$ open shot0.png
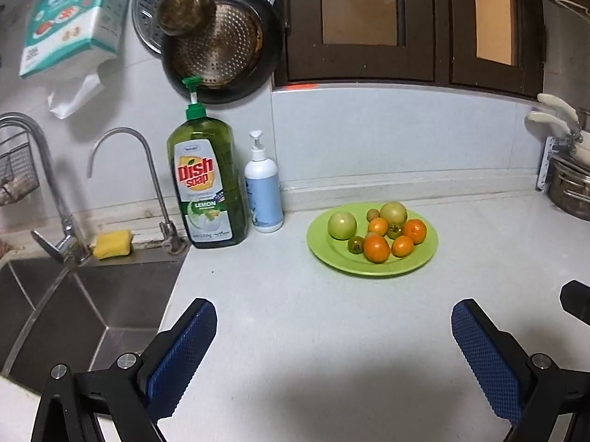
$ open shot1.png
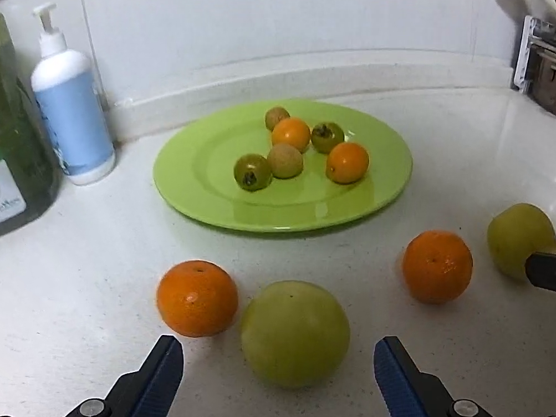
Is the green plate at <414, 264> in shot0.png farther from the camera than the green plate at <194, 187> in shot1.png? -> yes
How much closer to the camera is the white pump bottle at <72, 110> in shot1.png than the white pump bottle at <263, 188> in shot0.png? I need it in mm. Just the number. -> 233
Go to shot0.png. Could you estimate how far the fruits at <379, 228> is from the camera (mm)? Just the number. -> 477
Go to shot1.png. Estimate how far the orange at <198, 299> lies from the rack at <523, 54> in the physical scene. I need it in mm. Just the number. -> 706
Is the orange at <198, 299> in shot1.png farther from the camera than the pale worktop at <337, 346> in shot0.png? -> no
